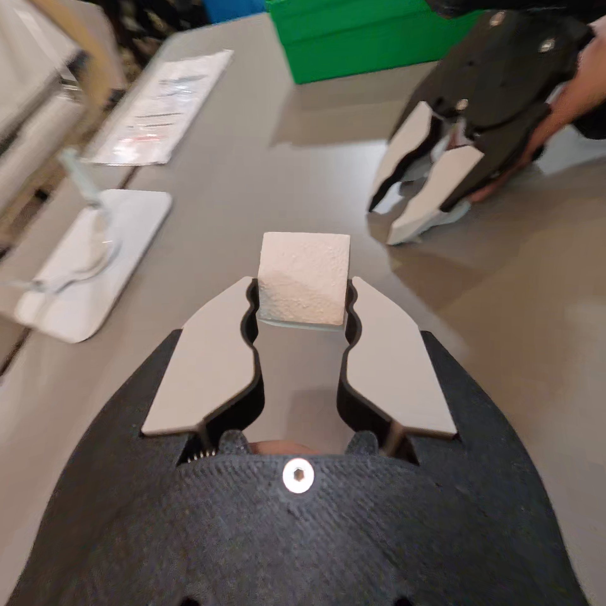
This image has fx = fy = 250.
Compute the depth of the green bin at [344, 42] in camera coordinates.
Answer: About 324 mm
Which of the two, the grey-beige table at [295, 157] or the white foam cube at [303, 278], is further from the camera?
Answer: The grey-beige table
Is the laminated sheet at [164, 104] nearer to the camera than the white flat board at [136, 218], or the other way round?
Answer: The white flat board
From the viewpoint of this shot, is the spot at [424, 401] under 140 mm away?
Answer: Yes
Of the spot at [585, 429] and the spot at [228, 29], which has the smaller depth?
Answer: The spot at [585, 429]
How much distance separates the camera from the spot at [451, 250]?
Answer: About 227 mm
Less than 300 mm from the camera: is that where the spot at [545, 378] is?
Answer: Yes
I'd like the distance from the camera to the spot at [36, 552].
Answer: About 44 mm
